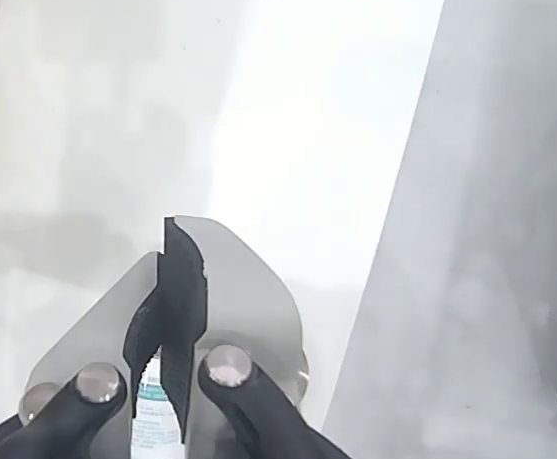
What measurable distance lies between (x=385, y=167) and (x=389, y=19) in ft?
0.248

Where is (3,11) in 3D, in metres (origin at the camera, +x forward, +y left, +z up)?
(0.253, 0.158, 0.127)

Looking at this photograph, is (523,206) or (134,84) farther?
(523,206)

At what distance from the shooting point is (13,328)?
0.252 m

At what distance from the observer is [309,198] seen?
0.260 metres

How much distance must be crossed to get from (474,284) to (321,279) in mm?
697

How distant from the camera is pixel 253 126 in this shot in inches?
10.22

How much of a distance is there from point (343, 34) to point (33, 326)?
0.234 m

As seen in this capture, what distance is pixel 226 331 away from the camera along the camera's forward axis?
0.093 m

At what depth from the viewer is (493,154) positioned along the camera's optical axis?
88.6 centimetres

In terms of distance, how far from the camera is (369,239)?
0.858 ft

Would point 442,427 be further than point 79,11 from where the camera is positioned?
Yes

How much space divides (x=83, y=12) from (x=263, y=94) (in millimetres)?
112

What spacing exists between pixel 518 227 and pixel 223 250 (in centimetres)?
88.4

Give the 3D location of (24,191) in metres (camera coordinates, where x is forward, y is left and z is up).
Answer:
(0.254, 0.147, 0.022)

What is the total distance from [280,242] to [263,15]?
0.120 metres

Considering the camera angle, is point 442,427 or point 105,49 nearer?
point 105,49

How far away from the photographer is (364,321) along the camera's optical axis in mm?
867

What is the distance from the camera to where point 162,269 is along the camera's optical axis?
0.111m

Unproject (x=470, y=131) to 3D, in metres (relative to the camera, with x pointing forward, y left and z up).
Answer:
(0.883, -0.312, 0.162)

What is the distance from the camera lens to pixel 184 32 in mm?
258
